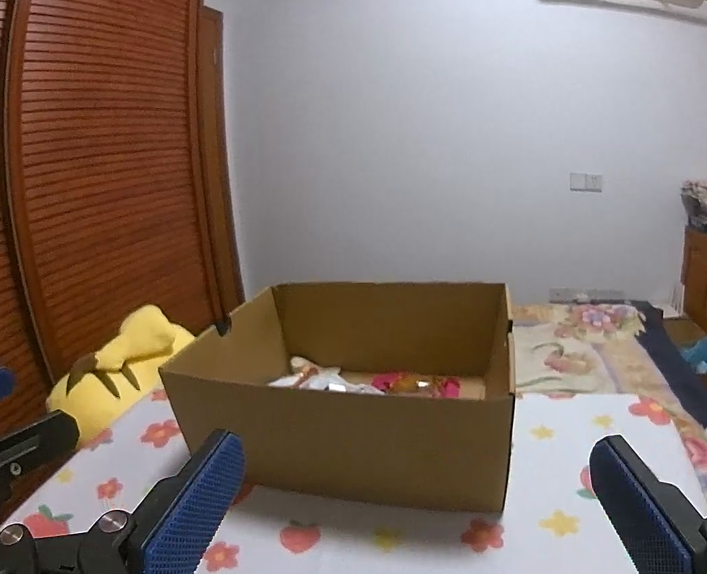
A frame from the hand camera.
Q1. Which object, the spot at pixel (596, 525) or the spot at pixel (695, 20), has more distance to the camera?
A. the spot at pixel (596, 525)
B. the spot at pixel (695, 20)
A1. B.

Q2. Need depth of the spot at pixel (686, 96) from the camera.
A. 149.0 cm
B. 33.4 cm
C. 70.6 cm
D. 314.4 cm
A2. A.

Q3. How far back from the lens is the spot at pixel (516, 137)?
A. 188.0 cm
B. 117.2 cm
A3. A.

Q4. Tell me how far into the scene the spot at pixel (331, 504) sits, measured from the camera.
A. 7.9 cm
B. 70.2 cm
C. 16.4 cm
D. 33.9 cm
A4. D.

